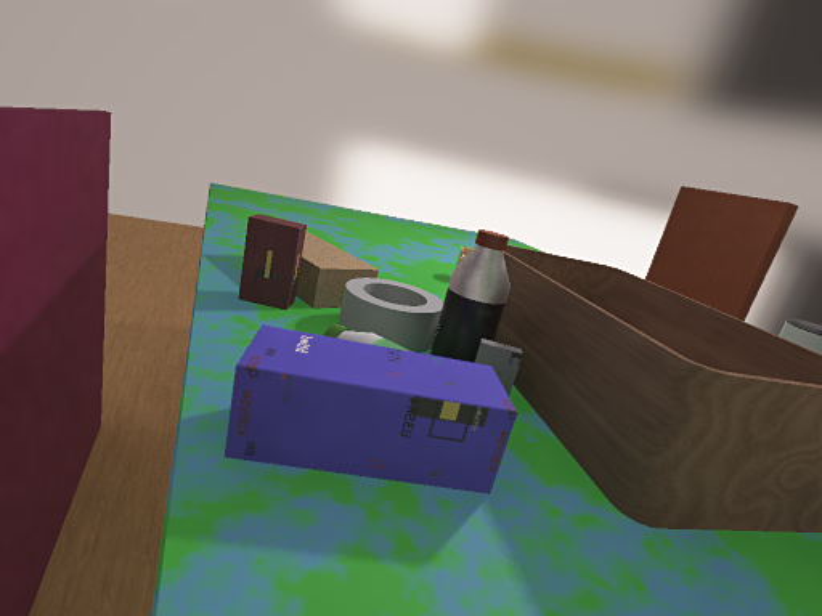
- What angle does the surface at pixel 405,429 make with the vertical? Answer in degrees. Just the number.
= 0
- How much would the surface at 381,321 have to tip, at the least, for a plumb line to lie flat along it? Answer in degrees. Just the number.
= 0
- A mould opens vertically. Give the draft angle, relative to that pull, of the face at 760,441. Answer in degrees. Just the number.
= 0
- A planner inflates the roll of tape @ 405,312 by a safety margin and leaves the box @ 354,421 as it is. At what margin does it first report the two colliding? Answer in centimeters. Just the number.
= 14
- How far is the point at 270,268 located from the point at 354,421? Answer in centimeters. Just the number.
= 30
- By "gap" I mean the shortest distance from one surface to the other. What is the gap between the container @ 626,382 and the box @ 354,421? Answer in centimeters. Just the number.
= 9
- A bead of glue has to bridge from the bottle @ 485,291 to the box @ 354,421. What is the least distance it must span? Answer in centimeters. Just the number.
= 9
